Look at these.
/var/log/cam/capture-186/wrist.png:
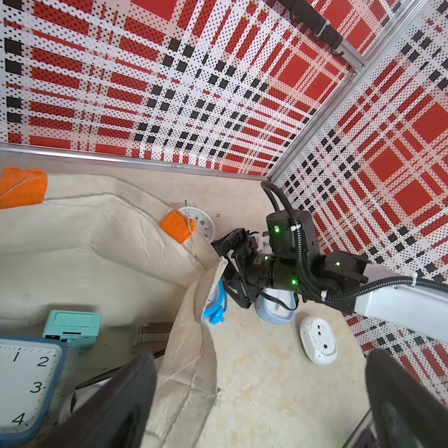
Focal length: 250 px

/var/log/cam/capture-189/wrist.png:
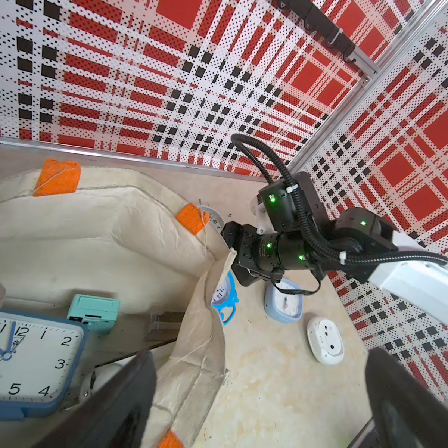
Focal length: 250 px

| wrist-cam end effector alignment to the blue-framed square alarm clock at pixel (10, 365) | 11.8 inches to the left, 7.6 inches down |
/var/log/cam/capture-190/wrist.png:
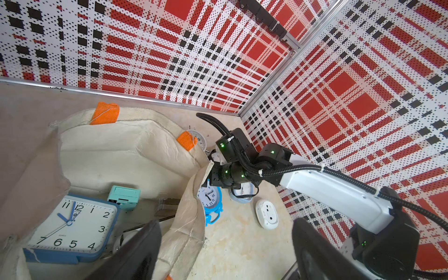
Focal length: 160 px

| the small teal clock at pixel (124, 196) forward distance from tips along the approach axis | 7.9 inches |
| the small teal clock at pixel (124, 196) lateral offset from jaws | 9.1 inches to the left |
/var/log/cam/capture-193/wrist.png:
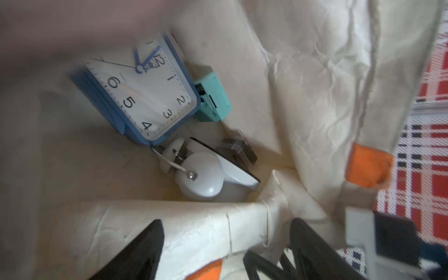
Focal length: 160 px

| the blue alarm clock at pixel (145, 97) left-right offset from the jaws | 3.8 inches to the left |
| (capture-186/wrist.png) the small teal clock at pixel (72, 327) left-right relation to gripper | Left |
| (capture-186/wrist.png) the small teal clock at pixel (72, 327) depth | 12.9 inches |
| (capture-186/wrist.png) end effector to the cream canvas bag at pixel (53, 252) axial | 8.2 inches |
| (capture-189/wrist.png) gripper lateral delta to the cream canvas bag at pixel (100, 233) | 8.8 inches to the left |
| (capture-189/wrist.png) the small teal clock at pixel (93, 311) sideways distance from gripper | 9.2 inches to the left |
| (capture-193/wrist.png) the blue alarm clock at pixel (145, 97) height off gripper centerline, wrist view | 1.8 inches up |
